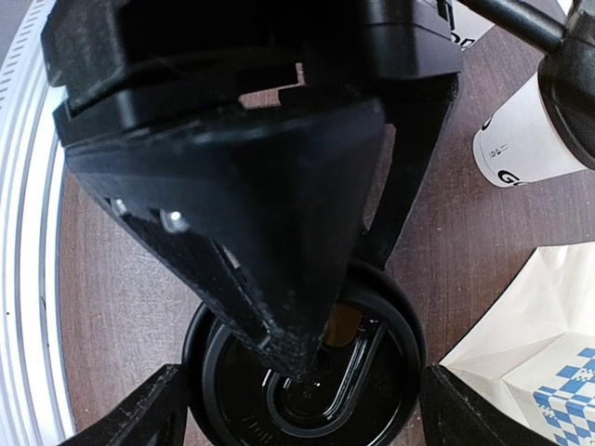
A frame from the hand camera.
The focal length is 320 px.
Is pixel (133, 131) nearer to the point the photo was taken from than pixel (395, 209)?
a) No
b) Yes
b
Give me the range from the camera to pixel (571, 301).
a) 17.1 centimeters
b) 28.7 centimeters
a
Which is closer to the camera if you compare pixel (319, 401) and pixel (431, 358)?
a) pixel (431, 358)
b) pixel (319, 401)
b
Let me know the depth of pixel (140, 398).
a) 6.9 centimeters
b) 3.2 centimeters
a
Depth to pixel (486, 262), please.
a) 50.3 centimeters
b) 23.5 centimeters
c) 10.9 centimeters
b
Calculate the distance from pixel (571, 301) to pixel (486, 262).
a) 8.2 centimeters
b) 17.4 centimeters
a
